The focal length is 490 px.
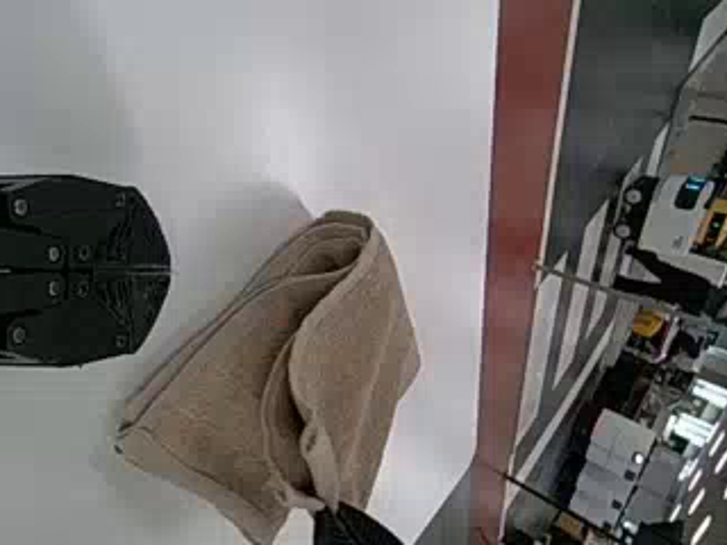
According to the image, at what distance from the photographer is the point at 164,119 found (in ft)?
0.78

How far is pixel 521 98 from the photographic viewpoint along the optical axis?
98.26 inches

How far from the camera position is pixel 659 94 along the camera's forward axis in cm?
499.6

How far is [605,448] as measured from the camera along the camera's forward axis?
8.17m

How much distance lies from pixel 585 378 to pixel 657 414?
330.0 cm

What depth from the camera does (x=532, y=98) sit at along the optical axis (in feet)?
8.57

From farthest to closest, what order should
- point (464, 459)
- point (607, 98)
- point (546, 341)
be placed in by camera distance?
1. point (546, 341)
2. point (607, 98)
3. point (464, 459)

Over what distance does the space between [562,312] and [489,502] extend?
2.17 metres

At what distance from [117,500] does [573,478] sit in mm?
9886

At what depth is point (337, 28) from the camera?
303 millimetres

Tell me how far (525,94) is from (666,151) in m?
4.65

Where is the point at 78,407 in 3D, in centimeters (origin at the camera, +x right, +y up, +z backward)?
(-15.0, -7.1, -25.0)

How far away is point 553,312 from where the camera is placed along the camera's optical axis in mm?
4534

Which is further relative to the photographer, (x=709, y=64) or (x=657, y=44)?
(x=709, y=64)

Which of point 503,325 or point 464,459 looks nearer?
point 464,459

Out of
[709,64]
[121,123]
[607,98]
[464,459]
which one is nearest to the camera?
[121,123]

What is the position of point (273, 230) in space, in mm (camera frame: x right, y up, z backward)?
(-59, 28, -322)

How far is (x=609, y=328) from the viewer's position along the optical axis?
732.8 cm

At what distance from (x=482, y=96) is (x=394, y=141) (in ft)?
0.44

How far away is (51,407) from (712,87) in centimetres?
868.9

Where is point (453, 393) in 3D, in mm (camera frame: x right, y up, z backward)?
(121, -165, -676)

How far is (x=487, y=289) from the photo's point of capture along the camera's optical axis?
119.16 inches

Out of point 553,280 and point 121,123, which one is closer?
point 121,123
